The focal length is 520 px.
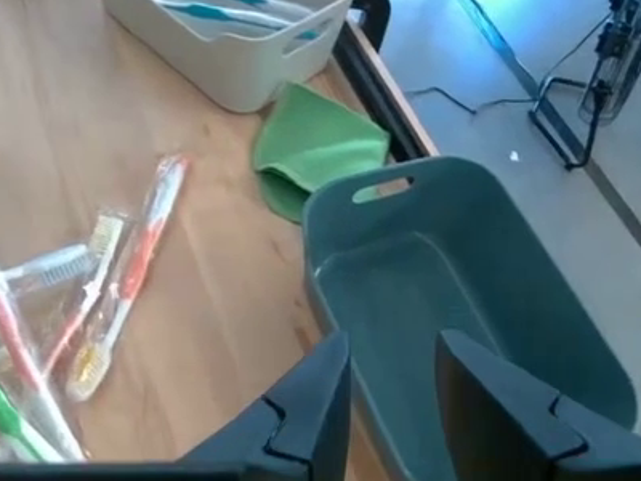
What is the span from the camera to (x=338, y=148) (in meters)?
0.41

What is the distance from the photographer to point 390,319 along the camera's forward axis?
0.36 metres

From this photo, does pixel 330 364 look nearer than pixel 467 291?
Yes

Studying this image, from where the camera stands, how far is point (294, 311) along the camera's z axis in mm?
353

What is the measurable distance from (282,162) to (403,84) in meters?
1.53

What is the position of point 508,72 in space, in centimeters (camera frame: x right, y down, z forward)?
(72.1, -63.9, 196.4)

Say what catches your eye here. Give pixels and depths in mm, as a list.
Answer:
- dark bin (470, 294): 379 mm

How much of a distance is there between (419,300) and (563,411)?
311 millimetres

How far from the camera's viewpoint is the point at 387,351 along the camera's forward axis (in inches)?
13.76

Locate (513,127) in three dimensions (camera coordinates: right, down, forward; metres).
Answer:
(0.684, -0.399, 1.811)

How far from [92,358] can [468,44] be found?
6.647 ft

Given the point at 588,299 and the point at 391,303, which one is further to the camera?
the point at 588,299

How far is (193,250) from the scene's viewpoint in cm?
36.1

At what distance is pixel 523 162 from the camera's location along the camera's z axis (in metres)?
1.73

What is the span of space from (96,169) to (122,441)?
0.626ft

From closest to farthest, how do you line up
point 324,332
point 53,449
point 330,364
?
1. point 330,364
2. point 53,449
3. point 324,332

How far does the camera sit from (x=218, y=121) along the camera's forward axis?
0.42 m

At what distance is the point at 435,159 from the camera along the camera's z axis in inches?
13.39
